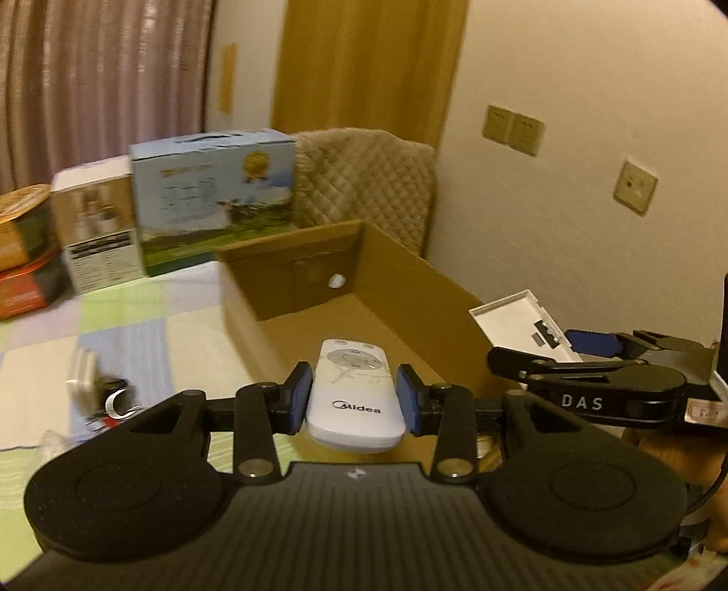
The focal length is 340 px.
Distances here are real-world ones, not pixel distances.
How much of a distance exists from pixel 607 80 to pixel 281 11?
0.692 m

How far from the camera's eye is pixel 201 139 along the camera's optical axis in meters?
0.483

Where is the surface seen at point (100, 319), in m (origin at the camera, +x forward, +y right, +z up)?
(0.398, -0.376, -0.045)

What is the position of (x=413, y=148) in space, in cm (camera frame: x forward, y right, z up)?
(79.9, 14.4, 35.1)

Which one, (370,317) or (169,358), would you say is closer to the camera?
(169,358)

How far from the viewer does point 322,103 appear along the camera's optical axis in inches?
25.97

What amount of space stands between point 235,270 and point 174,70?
1.238 meters

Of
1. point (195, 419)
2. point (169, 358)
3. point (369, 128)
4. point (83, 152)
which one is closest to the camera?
point (195, 419)

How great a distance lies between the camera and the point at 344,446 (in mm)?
109

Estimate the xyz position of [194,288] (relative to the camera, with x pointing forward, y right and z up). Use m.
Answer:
(0.491, -0.252, 0.000)

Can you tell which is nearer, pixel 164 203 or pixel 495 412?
pixel 495 412

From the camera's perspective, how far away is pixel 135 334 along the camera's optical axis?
1.293 ft

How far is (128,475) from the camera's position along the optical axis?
4.9cm

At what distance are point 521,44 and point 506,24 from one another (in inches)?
2.95

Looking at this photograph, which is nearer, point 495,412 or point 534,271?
point 495,412

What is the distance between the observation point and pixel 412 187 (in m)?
0.849

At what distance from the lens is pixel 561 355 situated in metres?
0.237

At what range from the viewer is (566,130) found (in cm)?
59.4

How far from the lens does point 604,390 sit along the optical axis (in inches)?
4.70

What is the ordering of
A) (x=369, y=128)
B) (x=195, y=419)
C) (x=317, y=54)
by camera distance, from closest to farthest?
(x=195, y=419) → (x=317, y=54) → (x=369, y=128)

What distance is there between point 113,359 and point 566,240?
34.67 inches

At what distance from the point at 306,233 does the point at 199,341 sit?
0.660ft

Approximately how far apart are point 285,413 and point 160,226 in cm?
47.7
